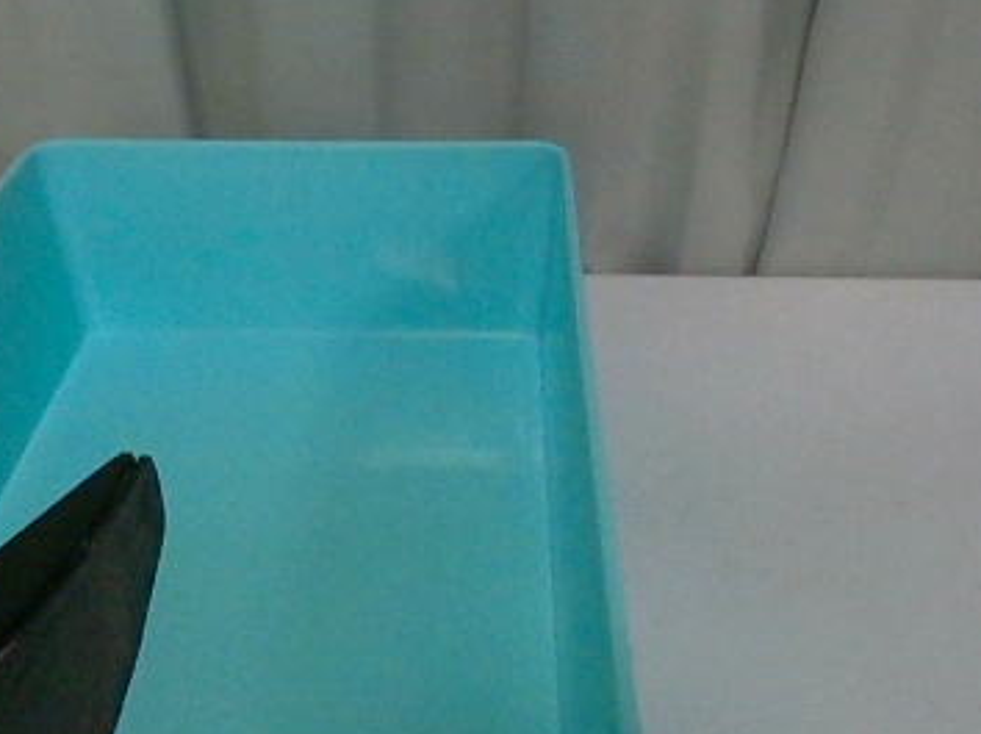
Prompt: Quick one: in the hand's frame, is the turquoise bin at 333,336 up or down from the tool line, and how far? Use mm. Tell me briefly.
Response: Move 241 mm down.

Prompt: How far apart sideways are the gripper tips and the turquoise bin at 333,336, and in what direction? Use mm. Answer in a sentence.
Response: To be in line with the turquoise bin at 333,336, the fingertips should slide 83 mm to the left.

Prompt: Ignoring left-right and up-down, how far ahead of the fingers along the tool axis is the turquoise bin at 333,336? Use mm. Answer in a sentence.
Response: Along the tool axis, the turquoise bin at 333,336 sits beyond the tool tip by 358 mm.

